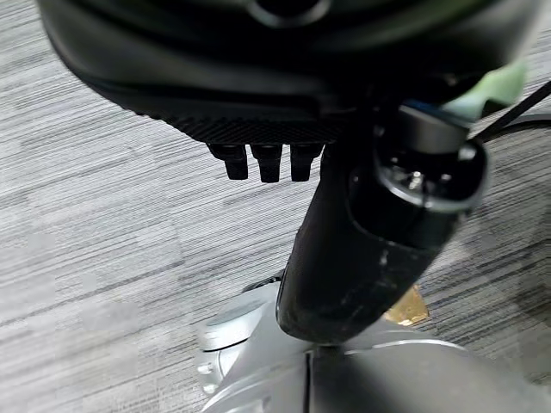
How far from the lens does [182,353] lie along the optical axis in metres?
0.546

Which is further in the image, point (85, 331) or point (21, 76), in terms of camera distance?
point (21, 76)

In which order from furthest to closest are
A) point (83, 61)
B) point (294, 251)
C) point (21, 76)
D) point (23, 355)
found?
point (21, 76) → point (23, 355) → point (294, 251) → point (83, 61)

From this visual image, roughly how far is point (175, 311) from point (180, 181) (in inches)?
11.72

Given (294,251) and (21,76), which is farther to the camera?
(21,76)

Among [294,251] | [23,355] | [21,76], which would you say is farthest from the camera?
[21,76]

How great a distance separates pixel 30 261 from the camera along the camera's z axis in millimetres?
584

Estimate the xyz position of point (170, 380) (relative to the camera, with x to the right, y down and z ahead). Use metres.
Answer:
(-0.246, 0.336, 0.536)

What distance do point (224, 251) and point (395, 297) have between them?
56.0 centimetres

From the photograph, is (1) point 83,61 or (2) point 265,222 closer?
(1) point 83,61

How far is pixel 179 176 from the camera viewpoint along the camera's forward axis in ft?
2.068

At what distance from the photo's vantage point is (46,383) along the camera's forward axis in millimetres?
536

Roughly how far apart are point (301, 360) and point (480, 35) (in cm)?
11.7

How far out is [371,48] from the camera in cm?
4.4

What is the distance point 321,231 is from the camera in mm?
63

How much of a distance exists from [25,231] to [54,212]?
76 millimetres

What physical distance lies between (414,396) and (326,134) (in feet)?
0.254

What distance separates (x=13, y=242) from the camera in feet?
1.944

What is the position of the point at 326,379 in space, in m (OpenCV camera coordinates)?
(0.012, 0.054, 0.088)

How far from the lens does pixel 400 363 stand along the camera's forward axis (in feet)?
0.292

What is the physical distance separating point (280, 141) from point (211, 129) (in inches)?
0.82

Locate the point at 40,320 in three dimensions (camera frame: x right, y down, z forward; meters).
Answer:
(-0.542, 0.224, 0.559)

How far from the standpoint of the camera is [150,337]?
1.817ft
